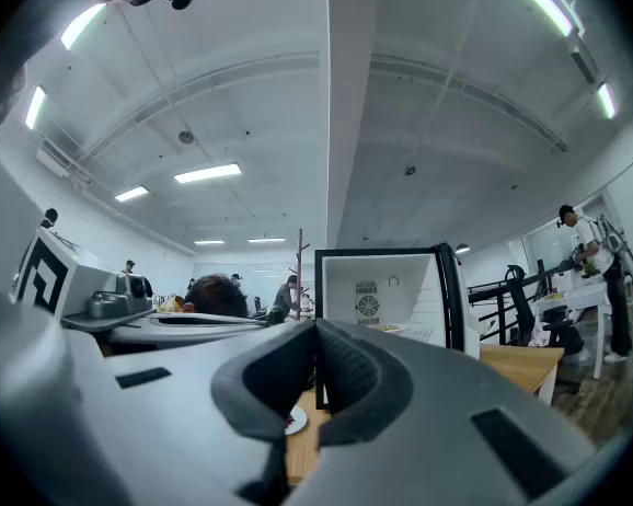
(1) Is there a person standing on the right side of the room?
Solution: Yes, there is.
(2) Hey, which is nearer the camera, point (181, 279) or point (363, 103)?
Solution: point (363, 103)
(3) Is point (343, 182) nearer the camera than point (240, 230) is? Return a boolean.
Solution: true
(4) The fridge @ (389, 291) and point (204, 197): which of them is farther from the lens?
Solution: point (204, 197)
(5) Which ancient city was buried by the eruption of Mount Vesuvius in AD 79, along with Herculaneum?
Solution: Pompeii was buried by the eruption.
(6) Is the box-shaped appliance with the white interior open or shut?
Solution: The appliance is open, with its white interior showing.
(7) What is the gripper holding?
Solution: The gripper isn't holding anything.
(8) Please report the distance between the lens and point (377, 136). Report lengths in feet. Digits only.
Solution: 6.8
